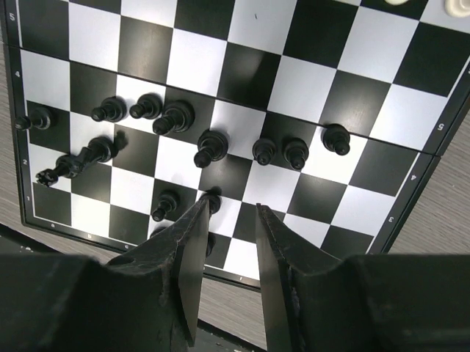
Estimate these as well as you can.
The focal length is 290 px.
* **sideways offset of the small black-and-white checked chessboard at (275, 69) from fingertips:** 24 mm to the right
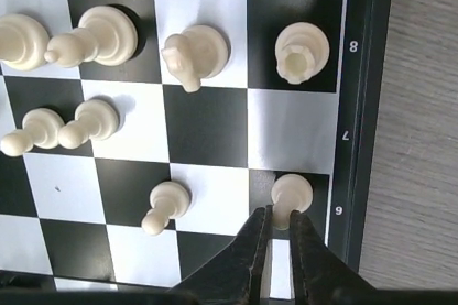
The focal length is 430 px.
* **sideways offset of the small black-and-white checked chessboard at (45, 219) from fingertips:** 104 mm to the left
